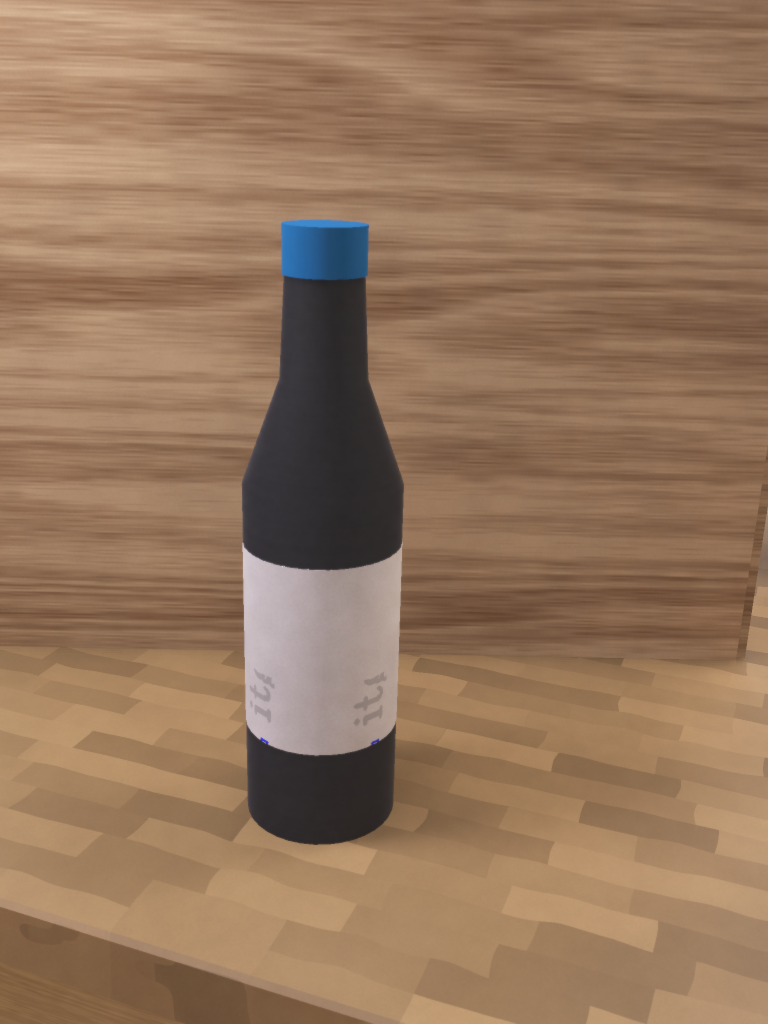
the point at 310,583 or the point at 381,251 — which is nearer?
the point at 310,583

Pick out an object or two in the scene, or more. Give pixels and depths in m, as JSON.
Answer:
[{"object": "bottle", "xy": [322, 560], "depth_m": 0.382}]

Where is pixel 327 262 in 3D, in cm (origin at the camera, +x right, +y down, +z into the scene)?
(-1.9, -8.3, 36.3)

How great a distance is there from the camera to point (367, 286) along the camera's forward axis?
511 mm

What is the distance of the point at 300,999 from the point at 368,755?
9.5cm

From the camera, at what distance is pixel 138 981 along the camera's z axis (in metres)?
0.373

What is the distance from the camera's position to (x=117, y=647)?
0.573 meters

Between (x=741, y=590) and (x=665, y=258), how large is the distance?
177mm

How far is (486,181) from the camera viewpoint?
496mm

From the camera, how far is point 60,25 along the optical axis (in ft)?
1.552

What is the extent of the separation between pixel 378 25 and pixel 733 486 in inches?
10.87

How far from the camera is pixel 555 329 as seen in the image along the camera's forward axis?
519 millimetres

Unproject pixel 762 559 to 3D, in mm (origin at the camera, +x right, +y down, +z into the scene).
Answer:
(250, 31, 719)

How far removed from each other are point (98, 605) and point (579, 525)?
25.1 cm

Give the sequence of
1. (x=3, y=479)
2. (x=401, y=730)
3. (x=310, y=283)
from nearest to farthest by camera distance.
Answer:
1. (x=310, y=283)
2. (x=401, y=730)
3. (x=3, y=479)

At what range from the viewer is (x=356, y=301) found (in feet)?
1.223

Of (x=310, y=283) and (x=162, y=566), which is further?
(x=162, y=566)

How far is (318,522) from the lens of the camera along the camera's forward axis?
37.7 cm
